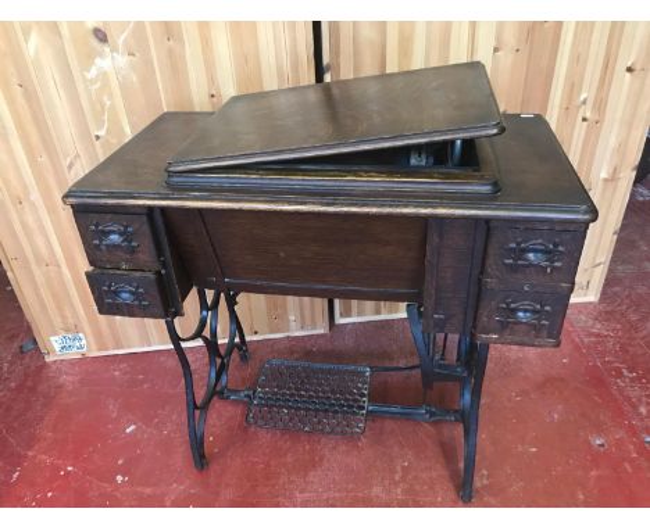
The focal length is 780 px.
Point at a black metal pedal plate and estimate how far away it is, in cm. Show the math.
Pixel: (311, 397)
Edge pixels: (253, 397), (367, 398)
Size in the image = √((367 - 253)² + (398 - 397)²) = 114 px
True size ≈ 25.1 cm
Distance = focal length · true size / size in the image = 780 · 25.1 / 114 = 171.7 cm
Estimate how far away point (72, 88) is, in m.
1.588
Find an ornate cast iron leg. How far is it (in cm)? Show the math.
Pixel: (453, 373)
Edge pixels: (418, 305), (471, 498)
Size in the image = √((471 - 418)² + (498 - 305)²) = 200 px
True size ≈ 39.8 cm
Distance = focal length · true size / size in the image = 780 · 39.8 / 200 = 155.2 cm
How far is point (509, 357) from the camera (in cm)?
187.5
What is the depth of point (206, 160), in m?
1.264
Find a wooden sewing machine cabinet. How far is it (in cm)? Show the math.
Pixel: (343, 233)
Edge pixels: (81, 233), (585, 229)
Size in the image = √((585 - 81)² + (233 - 229)²) = 504 px
True size ≈ 83.8 cm
Distance = focal length · true size / size in the image = 780 · 83.8 / 504 = 129.7 cm
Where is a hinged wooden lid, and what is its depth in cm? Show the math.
Pixel: (345, 118)
Edge pixels: (172, 157), (492, 96)
Size in the image = √((492 - 172)² + (157 - 96)²) = 326 px
True size ≈ 54.0 cm
Distance = focal length · true size / size in the image = 780 · 54.0 / 326 = 129.2 cm
